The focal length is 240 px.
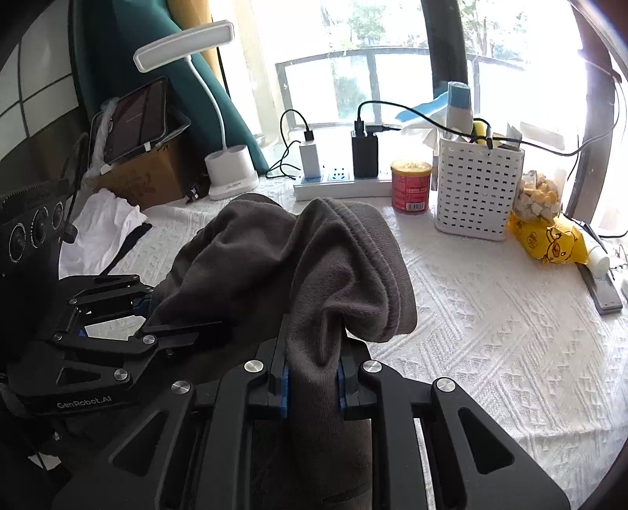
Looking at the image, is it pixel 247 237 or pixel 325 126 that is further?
pixel 325 126

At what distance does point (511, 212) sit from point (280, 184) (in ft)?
1.241

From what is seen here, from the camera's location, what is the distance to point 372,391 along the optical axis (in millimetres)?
70

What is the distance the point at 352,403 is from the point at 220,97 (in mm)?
486

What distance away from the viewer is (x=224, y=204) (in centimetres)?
41.1

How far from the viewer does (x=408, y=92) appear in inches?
52.61

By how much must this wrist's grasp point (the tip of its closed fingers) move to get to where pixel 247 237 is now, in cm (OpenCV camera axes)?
(-3.7, -4.8, 0.7)

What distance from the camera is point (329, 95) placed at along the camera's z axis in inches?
63.69

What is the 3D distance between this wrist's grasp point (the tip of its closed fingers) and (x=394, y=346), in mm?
84

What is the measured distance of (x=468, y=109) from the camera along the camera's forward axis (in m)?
0.192

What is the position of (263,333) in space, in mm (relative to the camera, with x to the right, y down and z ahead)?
(-24, 39, 117)

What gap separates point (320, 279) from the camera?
101 mm

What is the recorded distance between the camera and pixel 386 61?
1.229 metres

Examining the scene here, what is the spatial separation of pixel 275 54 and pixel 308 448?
7.186 ft

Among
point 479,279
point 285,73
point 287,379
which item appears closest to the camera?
point 287,379

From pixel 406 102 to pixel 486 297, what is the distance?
5.761ft

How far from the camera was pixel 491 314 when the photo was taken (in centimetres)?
16.6

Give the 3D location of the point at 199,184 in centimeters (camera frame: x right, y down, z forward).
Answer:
(-22.8, -14.8, 44.5)

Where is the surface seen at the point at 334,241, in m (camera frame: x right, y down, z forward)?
(0.011, -0.007, 0.111)

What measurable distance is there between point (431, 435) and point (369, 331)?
51 mm

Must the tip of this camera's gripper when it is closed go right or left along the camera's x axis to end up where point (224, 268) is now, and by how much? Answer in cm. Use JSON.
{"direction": "left", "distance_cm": 4.8}

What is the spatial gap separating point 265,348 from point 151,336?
6.5cm

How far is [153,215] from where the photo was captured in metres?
0.425

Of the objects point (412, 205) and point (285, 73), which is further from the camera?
point (285, 73)

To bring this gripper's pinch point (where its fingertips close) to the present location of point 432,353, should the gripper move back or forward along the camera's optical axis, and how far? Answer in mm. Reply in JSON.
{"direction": "forward", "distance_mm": 29}

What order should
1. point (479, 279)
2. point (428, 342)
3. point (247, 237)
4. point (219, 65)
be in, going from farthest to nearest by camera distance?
point (219, 65) > point (479, 279) > point (428, 342) > point (247, 237)
